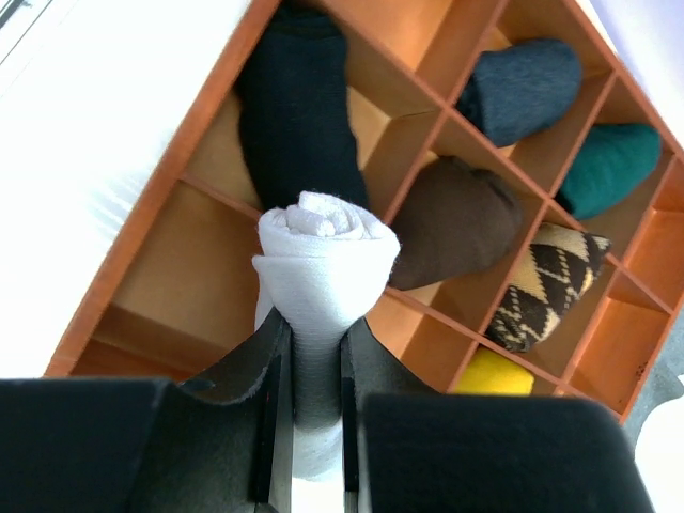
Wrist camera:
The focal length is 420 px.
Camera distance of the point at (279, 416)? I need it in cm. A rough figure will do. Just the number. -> 8
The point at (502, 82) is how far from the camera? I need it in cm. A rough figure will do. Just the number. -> 19
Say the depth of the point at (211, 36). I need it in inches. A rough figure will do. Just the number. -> 7
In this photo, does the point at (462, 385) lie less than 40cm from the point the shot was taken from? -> yes
